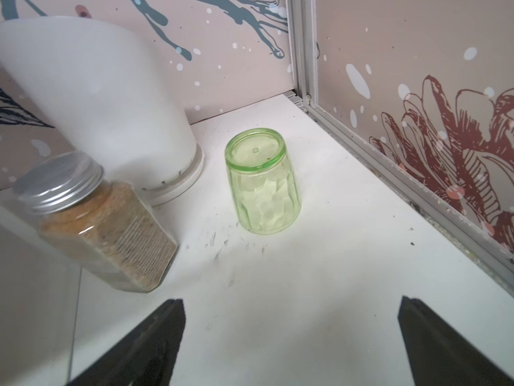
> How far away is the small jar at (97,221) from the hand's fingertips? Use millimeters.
About 141 mm
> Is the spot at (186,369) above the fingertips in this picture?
No
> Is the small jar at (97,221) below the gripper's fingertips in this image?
No
